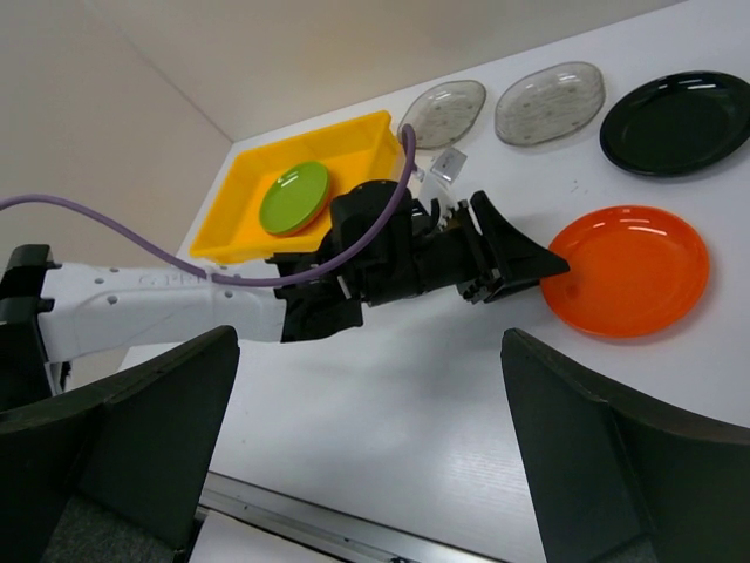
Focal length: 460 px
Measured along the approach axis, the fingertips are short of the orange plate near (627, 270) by 0.22 meters.
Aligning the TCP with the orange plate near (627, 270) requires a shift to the right.
